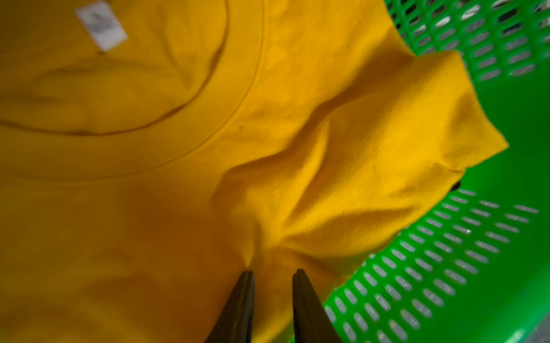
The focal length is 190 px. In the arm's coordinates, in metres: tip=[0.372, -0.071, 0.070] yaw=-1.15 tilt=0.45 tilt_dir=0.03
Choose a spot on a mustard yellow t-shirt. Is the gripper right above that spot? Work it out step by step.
Mustard yellow t-shirt: at (178, 148)
Going straight down, the gripper lands at: (270, 269)
Error right in the picture ~ -0.048 m
Error up in the picture ~ 0.061 m
Picture right, in the arm's axes = (cos(yaw), sin(yaw)) = (cos(-1.15), sin(-1.15)) = (0.408, -0.913)
Picture up, in the arm's axes = (-sin(yaw), cos(yaw)) = (0.913, 0.408)
Move = error right * picture right + error up * picture up = -0.048 * (0.408, -0.913) + 0.061 * (0.913, 0.408) = (0.036, 0.069) m
New position = tip + move = (0.372, -0.071) + (0.036, 0.069) = (0.408, -0.002) m
Length of the move = sqrt(0.036**2 + 0.069**2) = 0.078 m
Lined up (within 0.02 m)? 0.078 >= 0.02, so no
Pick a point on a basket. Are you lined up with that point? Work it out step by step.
Basket: at (446, 253)
Going straight down, the gripper lands at: (270, 269)
Error right in the picture ~ 0.092 m
Error up in the picture ~ 0.008 m
Picture right, in the arm's axes = (cos(yaw), sin(yaw)) = (cos(-1.15), sin(-1.15)) = (0.408, -0.913)
Picture up, in the arm's axes = (-sin(yaw), cos(yaw)) = (0.913, 0.408)
Move = error right * picture right + error up * picture up = 0.092 * (0.408, -0.913) + 0.008 * (0.913, 0.408) = (0.045, -0.081) m
New position = tip + move = (0.372, -0.071) + (0.045, -0.081) = (0.417, -0.152) m
Length of the move = sqrt(0.045**2 + (-0.081)**2) = 0.093 m
Lined up (within 0.02 m)? 0.093 >= 0.02, so no
